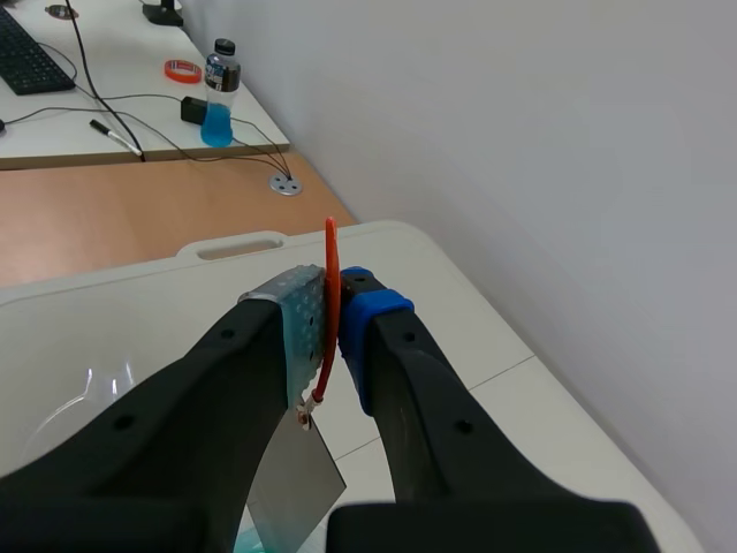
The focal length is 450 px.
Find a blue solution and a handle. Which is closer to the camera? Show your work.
Blue solution: pixel (215, 133), depth ≈ 100.6 cm
Handle: pixel (219, 248), depth ≈ 52.6 cm
Comparison: 52.6 < 100.6
Answer: handle
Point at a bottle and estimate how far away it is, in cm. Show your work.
Position in the image: (223, 69)
Edges: (217, 147), (225, 39)
Span in the image = sqrt((225 - 217)^2 + (147 - 39)^2) = 108 px
True span ≈ 22.8 cm
Distance from the camera = focal length * true span / span in the image = 450 * 22.8 / 108 = 95.0 cm
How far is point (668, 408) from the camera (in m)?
0.560
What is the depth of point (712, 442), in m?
0.528
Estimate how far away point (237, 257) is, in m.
0.514
